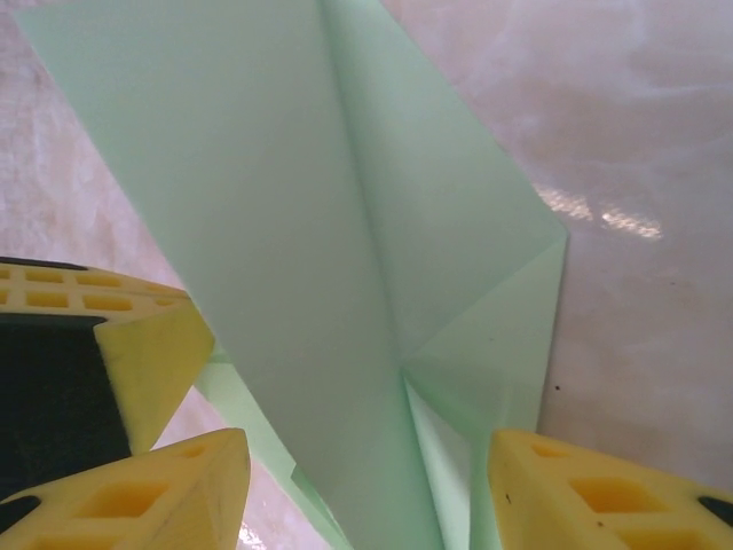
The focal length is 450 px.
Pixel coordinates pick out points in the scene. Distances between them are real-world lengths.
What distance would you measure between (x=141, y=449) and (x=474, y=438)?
0.077 meters

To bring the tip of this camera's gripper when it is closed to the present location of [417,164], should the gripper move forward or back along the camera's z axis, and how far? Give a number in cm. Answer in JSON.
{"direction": "forward", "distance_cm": 2.0}

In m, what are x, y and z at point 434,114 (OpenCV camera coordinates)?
(0.016, -0.040, 0.109)

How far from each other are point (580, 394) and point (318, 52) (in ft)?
0.368

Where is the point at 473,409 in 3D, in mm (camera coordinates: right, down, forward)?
(26, 32, 110)

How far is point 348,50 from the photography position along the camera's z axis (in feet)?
0.403

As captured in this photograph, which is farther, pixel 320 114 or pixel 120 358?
pixel 320 114

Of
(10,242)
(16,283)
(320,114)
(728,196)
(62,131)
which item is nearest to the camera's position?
(728,196)

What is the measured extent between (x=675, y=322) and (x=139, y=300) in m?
0.116

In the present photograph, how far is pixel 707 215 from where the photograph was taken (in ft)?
0.259

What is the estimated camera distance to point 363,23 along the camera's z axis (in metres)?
0.119

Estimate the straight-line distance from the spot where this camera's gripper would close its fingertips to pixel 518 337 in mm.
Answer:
41

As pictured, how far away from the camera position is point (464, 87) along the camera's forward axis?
10.4cm

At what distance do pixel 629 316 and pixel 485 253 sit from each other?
0.032 meters

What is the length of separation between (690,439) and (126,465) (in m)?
0.100

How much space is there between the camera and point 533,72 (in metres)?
0.095

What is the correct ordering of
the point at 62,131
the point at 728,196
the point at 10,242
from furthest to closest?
1. the point at 10,242
2. the point at 62,131
3. the point at 728,196

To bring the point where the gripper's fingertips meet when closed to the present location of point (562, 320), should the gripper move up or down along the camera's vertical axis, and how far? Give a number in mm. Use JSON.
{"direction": "up", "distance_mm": 27}

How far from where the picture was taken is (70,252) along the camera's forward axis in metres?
0.258

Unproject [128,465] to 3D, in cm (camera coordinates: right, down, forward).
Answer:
(-3.9, 3.0, 7.3)

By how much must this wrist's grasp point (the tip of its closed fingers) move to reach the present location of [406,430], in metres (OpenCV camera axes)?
(0.010, 0.006, 0.029)

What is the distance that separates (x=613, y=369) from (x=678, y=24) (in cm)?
6.5

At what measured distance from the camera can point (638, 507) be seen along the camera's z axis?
0.220 feet

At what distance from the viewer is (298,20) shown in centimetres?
13.1

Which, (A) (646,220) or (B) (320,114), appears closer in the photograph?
(A) (646,220)

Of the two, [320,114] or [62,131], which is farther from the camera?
[62,131]

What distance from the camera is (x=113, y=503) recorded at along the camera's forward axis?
7.0 centimetres
